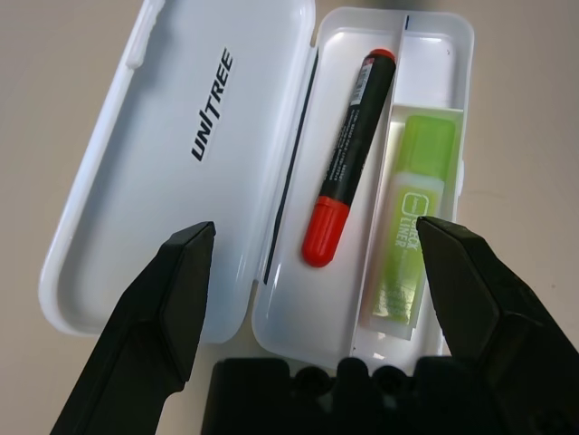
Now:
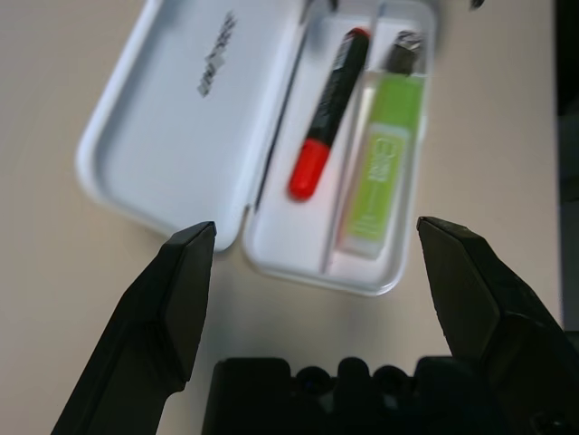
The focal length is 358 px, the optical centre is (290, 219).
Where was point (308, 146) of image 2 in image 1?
[322, 204]
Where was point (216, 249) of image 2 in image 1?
[221, 332]
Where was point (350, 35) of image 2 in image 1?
[370, 60]
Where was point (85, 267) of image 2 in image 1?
[78, 346]
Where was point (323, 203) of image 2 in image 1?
[343, 272]
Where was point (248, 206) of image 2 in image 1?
[255, 281]
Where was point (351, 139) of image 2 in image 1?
[374, 189]
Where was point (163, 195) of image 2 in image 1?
hidden
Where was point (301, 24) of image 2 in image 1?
[312, 46]
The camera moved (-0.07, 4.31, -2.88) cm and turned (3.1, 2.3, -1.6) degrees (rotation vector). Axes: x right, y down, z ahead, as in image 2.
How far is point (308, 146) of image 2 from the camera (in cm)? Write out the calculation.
In image 1: (322, 204)
Lens distortion: small
Corrected for the turn = (322, 204) rotated by (-3.1, -2.3, 1.6) degrees = (308, 224)
Disparity in y = 224 - 146 = 78 px
Pixels from centre = 224 - 219 = 5 px
Depth = (focal length * move down - pixels from centre * move ahead) / disparity = (358 * 4.31 - 5 * (-2.88)) / 78 = (1542.98 - (-14.4)) / 78 = 1557.38 / 78 = 20.0 cm
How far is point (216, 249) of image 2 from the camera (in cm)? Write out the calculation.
In image 1: (221, 332)
Lens distortion: small
Corrected for the turn = (221, 332) rotated by (-3.1, -2.3, 1.6) degrees = (201, 353)
Disparity in y = 353 - 249 = 104 px
Pixels from centre = 353 - 219 = 134 px
Depth = (focal length * move down - pixels from centre * move ahead) / disparity = (358 * 4.31 - 134 * (-2.88)) / 104 = (1542.98 - (-385.92)) / 104 = 1928.9 / 104 = 18.5 cm
